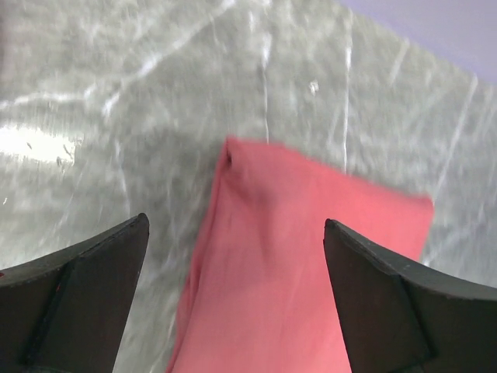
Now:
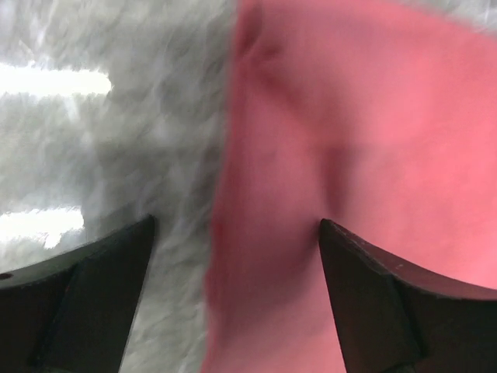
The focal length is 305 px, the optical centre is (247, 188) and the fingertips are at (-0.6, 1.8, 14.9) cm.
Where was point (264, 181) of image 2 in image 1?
[226, 237]
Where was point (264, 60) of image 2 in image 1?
[233, 179]
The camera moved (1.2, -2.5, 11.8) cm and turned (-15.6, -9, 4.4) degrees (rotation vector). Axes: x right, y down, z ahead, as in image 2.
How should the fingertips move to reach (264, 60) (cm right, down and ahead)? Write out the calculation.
Match in image 1: (233, 179)
Lens distortion: too large to triangulate
Depth: about 13.5 cm
Right of the camera = (x - centre x) * depth / focal length = (264 - 247) * 13.5 / 305 = 0.8 cm
Down from the camera = (y - centre y) * depth / focal length = (60 - 188) * 13.5 / 305 = -5.7 cm
Offset = (right, down, depth) - fingertips = (0.8, -5.7, 13.5) - (-0.6, 1.8, 14.9) = (1.4, -7.5, -1.4) cm
Is that point where the fingertips would close? no
